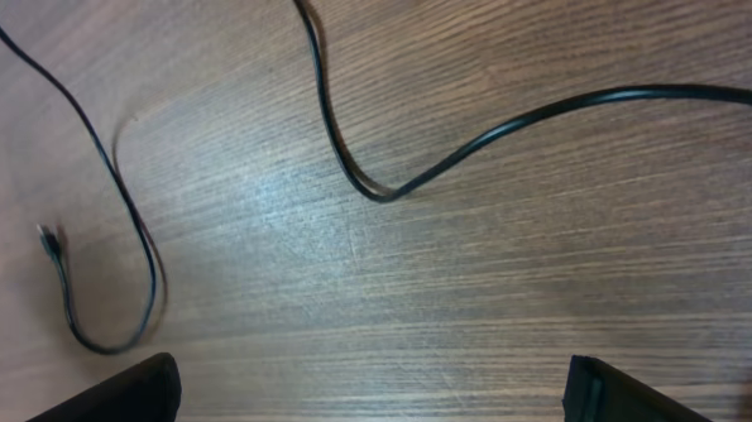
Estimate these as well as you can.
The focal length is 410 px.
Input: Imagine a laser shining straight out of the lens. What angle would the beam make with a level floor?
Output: 64°
